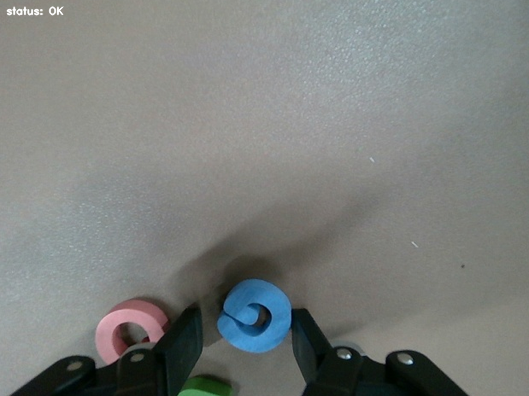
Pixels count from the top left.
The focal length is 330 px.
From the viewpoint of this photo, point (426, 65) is 13.1 centimeters away.
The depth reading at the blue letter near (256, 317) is 14.4 centimeters.
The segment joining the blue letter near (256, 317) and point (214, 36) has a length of 11.9 centimeters.
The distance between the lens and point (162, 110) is 13.8 centimeters.
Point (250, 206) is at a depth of 14.3 centimeters.
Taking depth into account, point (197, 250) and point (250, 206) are 3.2 centimeters apart.
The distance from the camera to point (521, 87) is 13.1 centimeters.
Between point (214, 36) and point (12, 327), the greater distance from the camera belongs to point (12, 327).
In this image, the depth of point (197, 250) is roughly 14.8 centimeters.
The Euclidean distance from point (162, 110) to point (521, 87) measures 14.6 centimeters.
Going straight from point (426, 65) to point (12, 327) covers 22.0 centimeters.
